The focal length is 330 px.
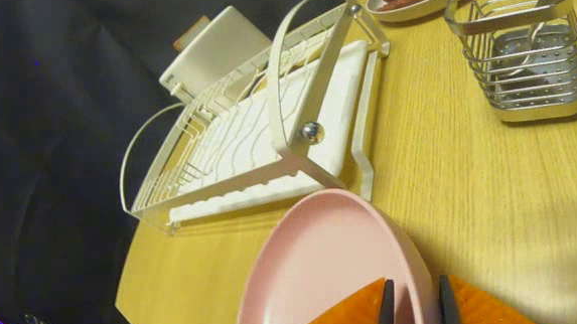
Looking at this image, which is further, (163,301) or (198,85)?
(198,85)

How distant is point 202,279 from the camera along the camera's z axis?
0.363m

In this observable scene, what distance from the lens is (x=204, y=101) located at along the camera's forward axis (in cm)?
59.9

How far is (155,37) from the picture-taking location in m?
0.943

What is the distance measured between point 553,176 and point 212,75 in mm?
557

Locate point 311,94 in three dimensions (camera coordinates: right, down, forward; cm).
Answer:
(1.5, -5.6, 23.7)

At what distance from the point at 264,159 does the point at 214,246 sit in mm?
135

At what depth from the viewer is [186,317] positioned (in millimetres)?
347

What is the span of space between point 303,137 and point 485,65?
5.11 inches

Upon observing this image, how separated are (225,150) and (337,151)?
0.271 m

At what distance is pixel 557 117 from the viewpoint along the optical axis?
157 millimetres

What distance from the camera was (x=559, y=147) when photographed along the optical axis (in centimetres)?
14.6

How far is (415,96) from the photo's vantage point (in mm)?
284

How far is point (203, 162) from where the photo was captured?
54.5 centimetres

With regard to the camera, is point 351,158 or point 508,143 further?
point 351,158

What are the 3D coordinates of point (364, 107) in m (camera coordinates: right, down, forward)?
(0.067, -0.057, 0.290)

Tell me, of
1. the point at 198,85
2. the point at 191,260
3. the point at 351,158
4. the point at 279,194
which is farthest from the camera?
the point at 198,85
